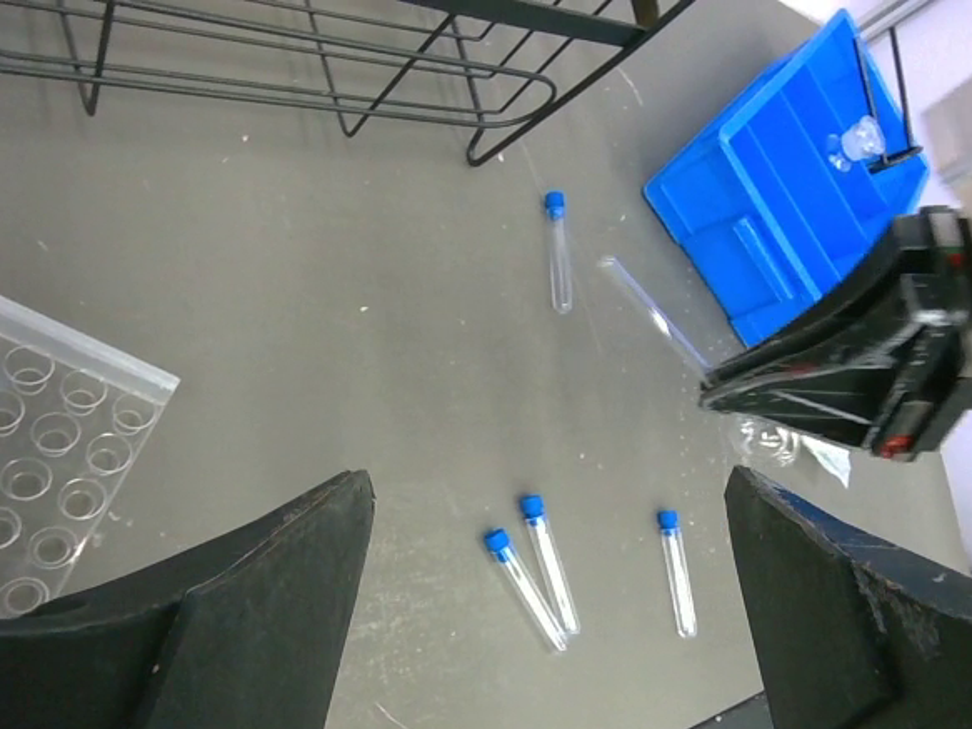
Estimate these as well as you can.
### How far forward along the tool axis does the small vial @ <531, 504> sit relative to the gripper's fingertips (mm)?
122 mm

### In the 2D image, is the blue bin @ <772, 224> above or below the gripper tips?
above

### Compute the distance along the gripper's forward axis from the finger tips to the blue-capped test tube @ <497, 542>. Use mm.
95 mm

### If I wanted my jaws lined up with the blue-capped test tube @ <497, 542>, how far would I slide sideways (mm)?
27 mm to the left

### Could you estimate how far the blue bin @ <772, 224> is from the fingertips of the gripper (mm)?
398 mm

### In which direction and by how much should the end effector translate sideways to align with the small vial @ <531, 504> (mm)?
9 mm to the left

